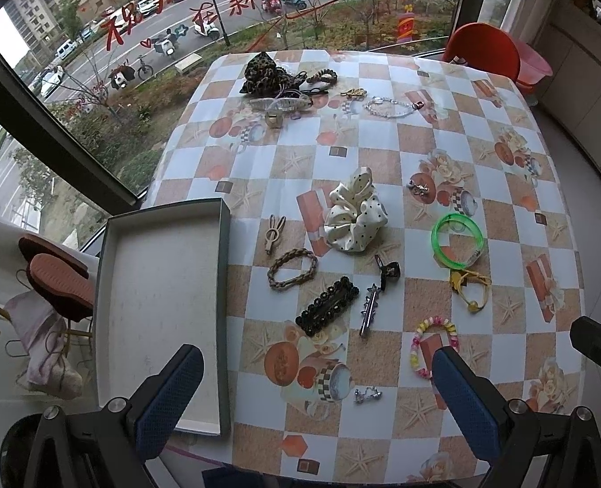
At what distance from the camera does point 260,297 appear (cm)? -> 33.0 centimeters
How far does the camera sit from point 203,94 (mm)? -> 492 millimeters
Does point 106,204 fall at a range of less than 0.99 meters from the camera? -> yep
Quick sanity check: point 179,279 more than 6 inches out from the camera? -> yep
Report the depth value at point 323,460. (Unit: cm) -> 24.6 centimeters
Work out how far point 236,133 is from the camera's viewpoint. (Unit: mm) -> 434 millimeters
